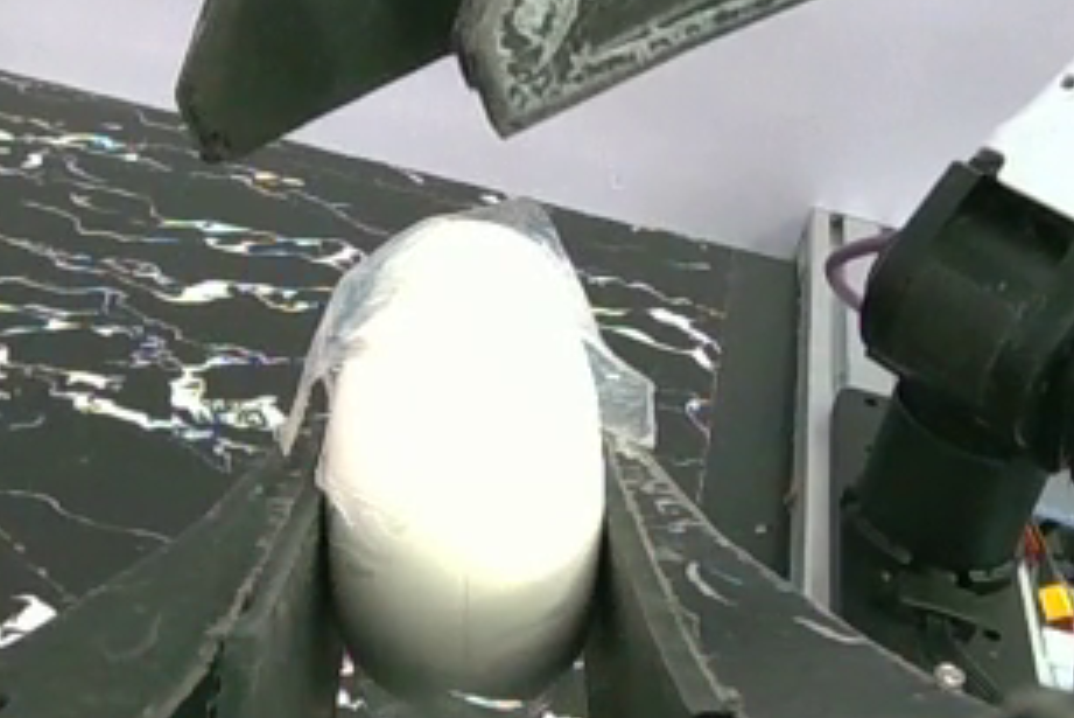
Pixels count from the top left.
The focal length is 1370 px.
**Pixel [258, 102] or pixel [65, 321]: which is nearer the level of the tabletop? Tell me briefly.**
Pixel [65, 321] is lower.

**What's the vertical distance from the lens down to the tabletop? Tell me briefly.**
The camera is at 32.0 centimeters.

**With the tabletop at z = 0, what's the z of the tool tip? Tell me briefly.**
The drop is 23.2 centimeters.

